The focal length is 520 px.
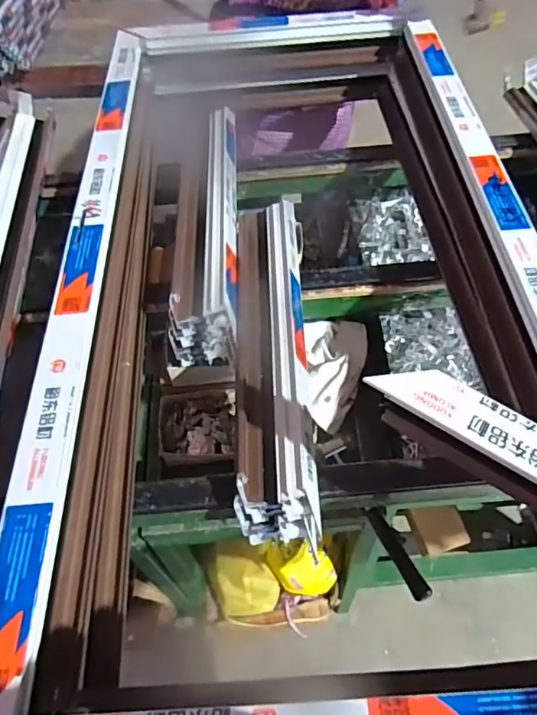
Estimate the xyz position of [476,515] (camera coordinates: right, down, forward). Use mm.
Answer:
(540, 411, 1324)

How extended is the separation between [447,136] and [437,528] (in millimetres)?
822

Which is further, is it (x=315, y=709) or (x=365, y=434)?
(x=365, y=434)

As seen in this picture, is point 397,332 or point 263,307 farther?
point 397,332

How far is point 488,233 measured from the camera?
0.682m

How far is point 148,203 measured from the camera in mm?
917

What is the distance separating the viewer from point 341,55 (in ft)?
3.526

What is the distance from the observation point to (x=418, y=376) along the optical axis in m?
0.390

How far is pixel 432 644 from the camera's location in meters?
1.317

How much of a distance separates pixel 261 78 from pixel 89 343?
80.4cm

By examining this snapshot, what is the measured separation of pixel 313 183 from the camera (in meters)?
1.043

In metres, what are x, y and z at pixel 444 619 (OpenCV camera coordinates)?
(0.467, 0.696, 1.340)

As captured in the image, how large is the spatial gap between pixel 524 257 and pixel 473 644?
46.12 inches

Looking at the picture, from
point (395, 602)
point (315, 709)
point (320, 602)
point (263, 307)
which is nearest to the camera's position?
point (315, 709)

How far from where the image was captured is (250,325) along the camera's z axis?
0.700 metres

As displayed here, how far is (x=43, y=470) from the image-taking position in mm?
484

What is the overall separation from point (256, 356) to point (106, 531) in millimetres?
273

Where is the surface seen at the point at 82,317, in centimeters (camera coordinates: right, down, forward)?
(-21.0, -4.4, 59.6)

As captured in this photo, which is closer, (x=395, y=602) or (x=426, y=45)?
(x=426, y=45)

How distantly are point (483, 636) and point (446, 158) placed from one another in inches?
48.11

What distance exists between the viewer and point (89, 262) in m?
0.647

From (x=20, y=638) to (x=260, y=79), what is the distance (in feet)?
3.598

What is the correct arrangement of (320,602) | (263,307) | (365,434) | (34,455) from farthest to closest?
(320,602)
(365,434)
(263,307)
(34,455)
